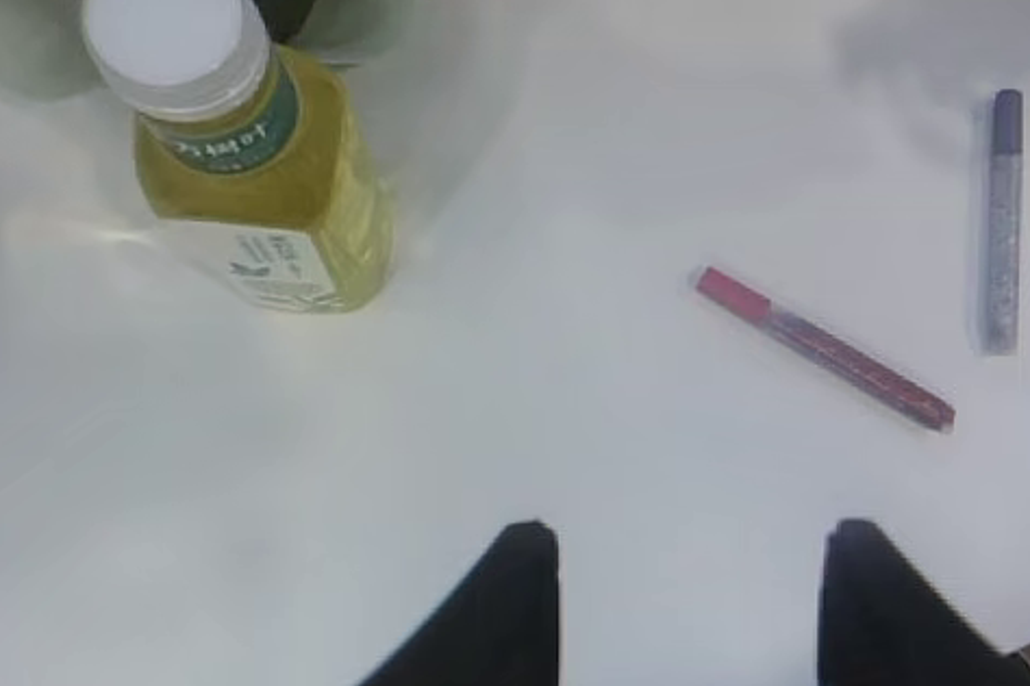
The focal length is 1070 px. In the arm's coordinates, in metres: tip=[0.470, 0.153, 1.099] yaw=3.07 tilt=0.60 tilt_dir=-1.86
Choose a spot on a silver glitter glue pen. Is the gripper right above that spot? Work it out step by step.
Silver glitter glue pen: pixel (1007, 126)
Where the gripper would land: (560, 554)
Error right in the image ≈ 0.207 m
Error up in the image ≈ 0.203 m
Image right, in the arm's axes = (cos(yaw), sin(yaw)) = (cos(3.07), sin(3.07)) = (-0.997, 0.072)
Image up, in the arm's axes = (-sin(yaw), cos(yaw)) = (-0.072, -0.997)
Move = error right · image right + error up · image up = 0.207 · (-0.997, 0.072) + 0.203 · (-0.072, -0.997) = (-0.221, -0.187) m
Target = tip + move = (0.470, 0.153) + (-0.221, -0.187) = (0.249, -0.034) m
Length of the move = √((-0.221)² + (-0.187)²) = 0.289 m
Lined up (within 0.02 m)? 0.289 ≥ 0.02, so no
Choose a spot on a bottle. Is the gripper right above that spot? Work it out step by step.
Bottle: pixel (253, 170)
Where the gripper would land: (560, 554)
Error right in the image ≈ -0.099 m
Error up in the image ≈ 0.112 m
Image right, in the arm's axes = (cos(yaw), sin(yaw)) = (cos(3.07), sin(3.07)) = (-0.997, 0.072)
Image up, in the arm's axes = (-sin(yaw), cos(yaw)) = (-0.072, -0.997)
Move = error right · image right + error up · image up = -0.099 · (-0.997, 0.072) + 0.112 · (-0.072, -0.997) = (0.091, -0.119) m
Target = tip + move = (0.470, 0.153) + (0.091, -0.119) = (0.561, 0.034) m
Length of the move = √(0.091² + (-0.119)²) = 0.150 m
Lined up (within 0.02 m)? 0.150 ≥ 0.02, so no
